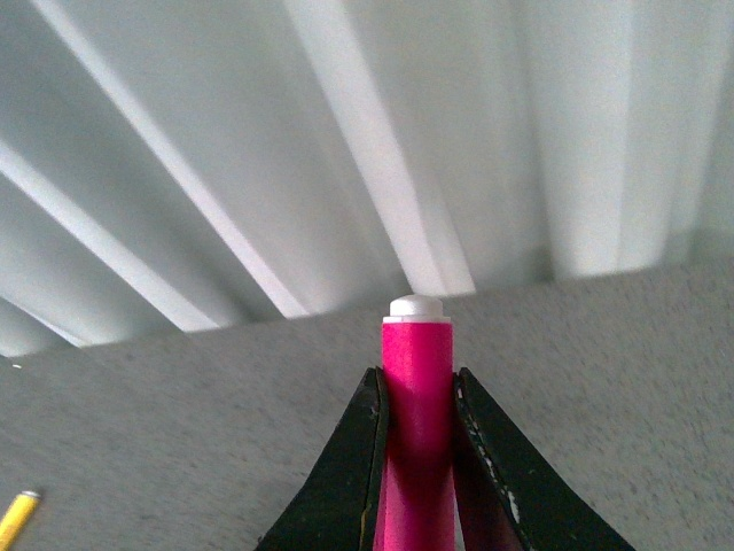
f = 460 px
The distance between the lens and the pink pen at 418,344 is 91 mm.
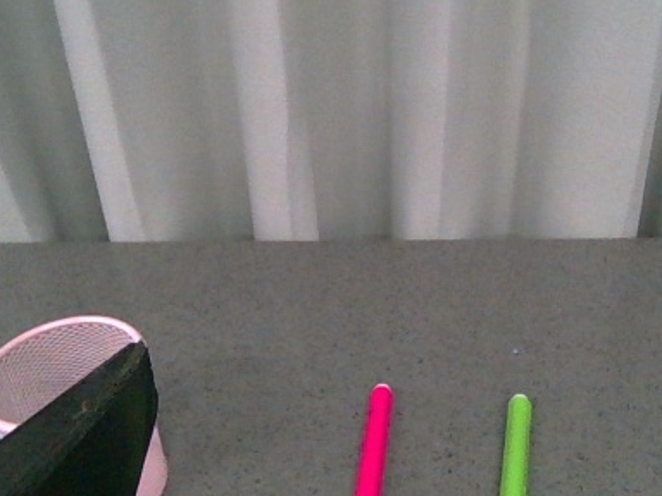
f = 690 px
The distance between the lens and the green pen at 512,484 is 411 mm.
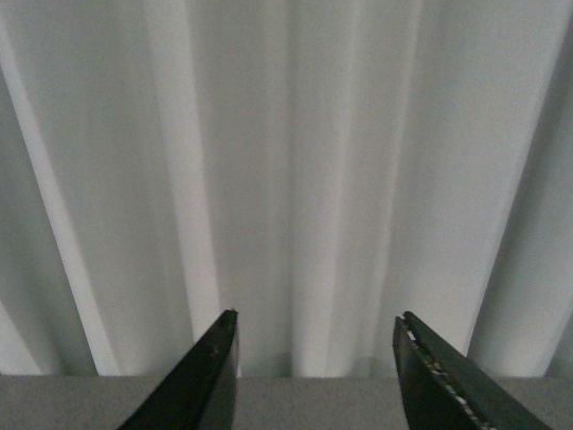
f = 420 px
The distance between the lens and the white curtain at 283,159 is 466 mm.
